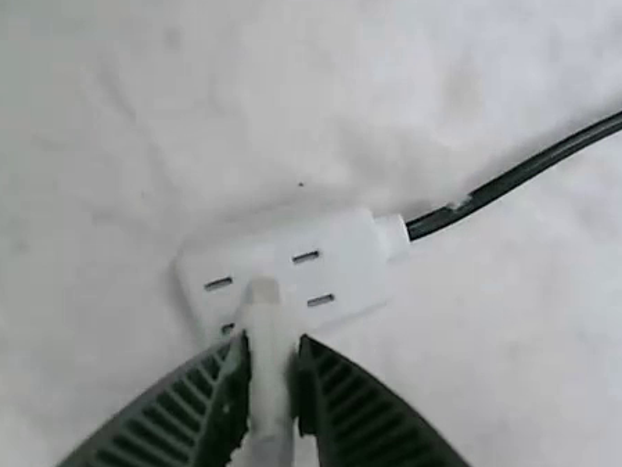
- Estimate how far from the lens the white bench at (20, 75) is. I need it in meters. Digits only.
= 0.140
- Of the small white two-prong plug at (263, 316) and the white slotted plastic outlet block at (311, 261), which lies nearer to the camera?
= small white two-prong plug
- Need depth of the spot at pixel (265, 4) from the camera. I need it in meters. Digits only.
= 0.134
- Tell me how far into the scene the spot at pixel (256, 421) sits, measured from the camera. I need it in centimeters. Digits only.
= 12.5
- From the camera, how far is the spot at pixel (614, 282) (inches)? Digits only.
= 6.5
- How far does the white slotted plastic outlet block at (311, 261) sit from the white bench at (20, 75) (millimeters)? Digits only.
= 79
